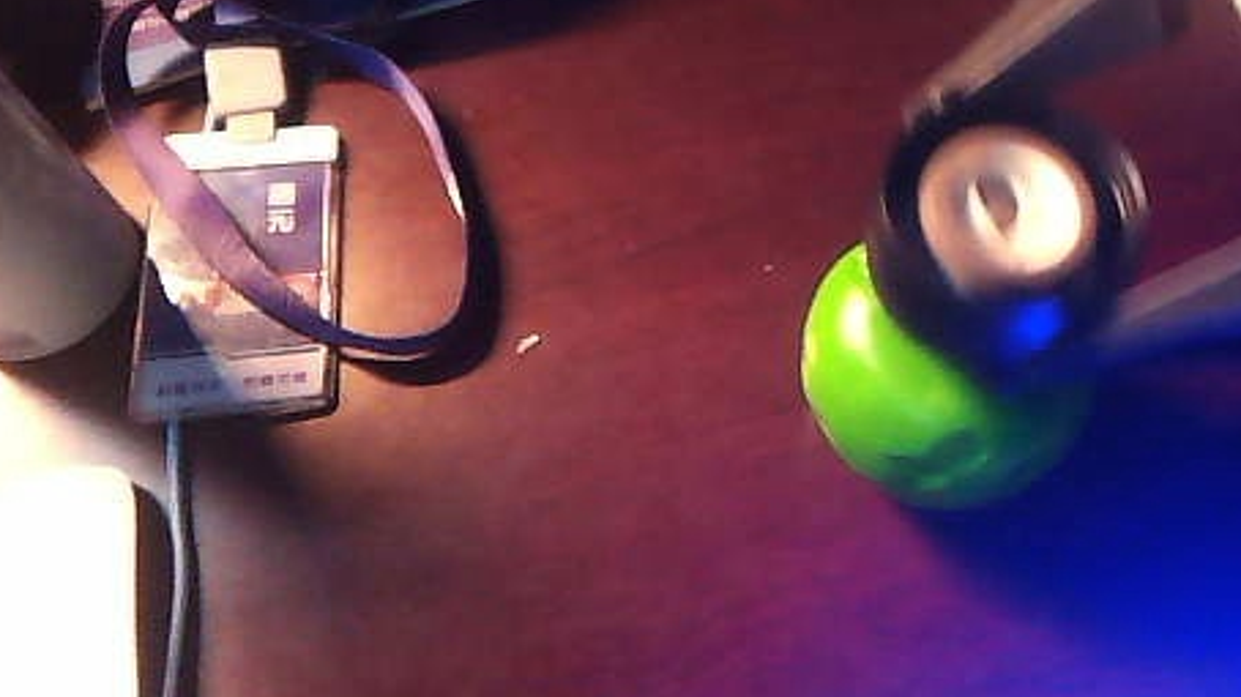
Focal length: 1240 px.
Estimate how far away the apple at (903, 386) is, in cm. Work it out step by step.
True size ≈ 7.4 cm
Endpoints: (805, 324), (1043, 475)
Size in pixels = √((1043 - 805)² + (475 - 324)²) = 282 px
Depth = focal length · true size / size in pixels = 1240 · 7.4 / 282 = 32.5 cm
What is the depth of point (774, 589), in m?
0.36
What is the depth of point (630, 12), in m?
0.47
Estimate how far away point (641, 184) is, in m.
0.43
